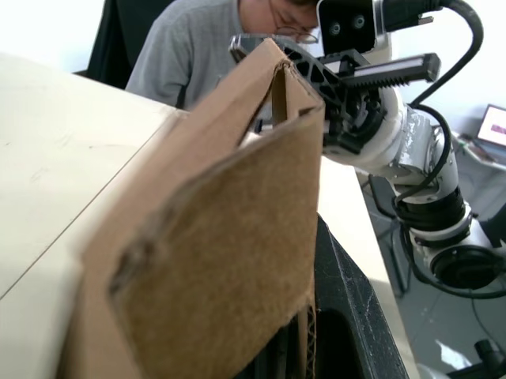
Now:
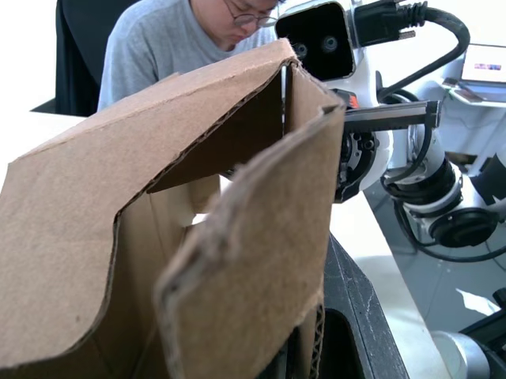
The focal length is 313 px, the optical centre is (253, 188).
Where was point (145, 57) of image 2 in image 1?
[184, 46]
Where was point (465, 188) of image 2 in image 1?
[473, 226]
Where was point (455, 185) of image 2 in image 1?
[463, 219]
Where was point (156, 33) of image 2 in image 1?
[200, 27]
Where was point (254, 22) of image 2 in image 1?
[295, 36]
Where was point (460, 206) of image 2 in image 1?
[466, 241]
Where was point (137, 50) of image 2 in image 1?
[179, 38]
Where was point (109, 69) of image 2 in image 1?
[147, 51]
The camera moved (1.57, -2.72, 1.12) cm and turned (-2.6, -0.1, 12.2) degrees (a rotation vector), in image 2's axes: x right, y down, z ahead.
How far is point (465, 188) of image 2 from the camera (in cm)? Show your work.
Same point in image 1: (473, 226)
Lens distortion: small
Corrected for the turn = (473, 226) rotated by (2.6, 0.1, -12.2) degrees = (475, 164)
Parallax in y = 164 - 188 = -24 px
Pixels from centre = 164 - 188 = -24 px
Depth = (focal length × move down - pixels from centre × move ahead) / parallax = (313 × (-2.72) - (-24) × 1.12) / (-24) = (-851.36 - (-26.88)) / (-24) = -824.48 / (-24) = 34.4 cm
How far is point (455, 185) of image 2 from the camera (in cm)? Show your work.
Same point in image 1: (463, 219)
Lens distortion: small
Corrected for the turn = (463, 219) rotated by (2.6, 0.1, -12.2) degrees = (464, 160)
Parallax in y = 160 - 185 = -25 px
Pixels from centre = 160 - 188 = -28 px
Depth = (focal length × move down - pixels from centre × move ahead) / parallax = (313 × (-2.72) - (-28) × 1.12) / (-25) = (-851.36 - (-31.36)) / (-25) = -820 / (-25) = 32.8 cm
